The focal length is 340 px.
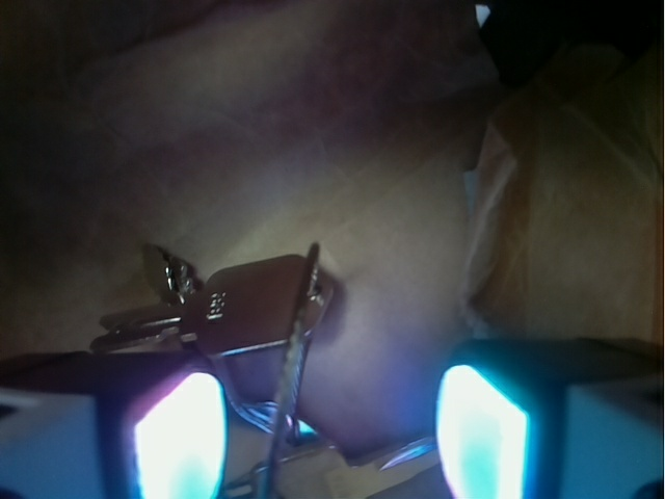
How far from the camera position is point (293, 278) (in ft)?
0.25

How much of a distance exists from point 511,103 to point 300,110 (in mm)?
48

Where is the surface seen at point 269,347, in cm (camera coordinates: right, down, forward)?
(-0.9, 1.8, 6.5)

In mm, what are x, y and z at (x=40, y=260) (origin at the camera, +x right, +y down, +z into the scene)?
(-62, 1, 72)

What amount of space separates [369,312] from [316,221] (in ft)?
0.08

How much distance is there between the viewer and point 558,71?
0.233 feet

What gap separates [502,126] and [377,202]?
0.03 meters

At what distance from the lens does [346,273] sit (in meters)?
0.08

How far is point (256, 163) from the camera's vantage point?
80mm

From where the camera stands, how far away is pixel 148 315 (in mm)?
77

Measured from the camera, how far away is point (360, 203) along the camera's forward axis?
0.271 feet

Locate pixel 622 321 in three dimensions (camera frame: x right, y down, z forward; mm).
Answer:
(65, 14, 67)

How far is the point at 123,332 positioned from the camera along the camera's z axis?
7.6 centimetres

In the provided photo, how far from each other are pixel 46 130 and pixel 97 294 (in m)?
0.04

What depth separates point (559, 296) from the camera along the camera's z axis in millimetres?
71

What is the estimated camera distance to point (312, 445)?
7.2 centimetres

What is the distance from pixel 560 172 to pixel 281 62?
0.07 metres

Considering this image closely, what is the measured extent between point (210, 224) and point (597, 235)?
8.8 centimetres
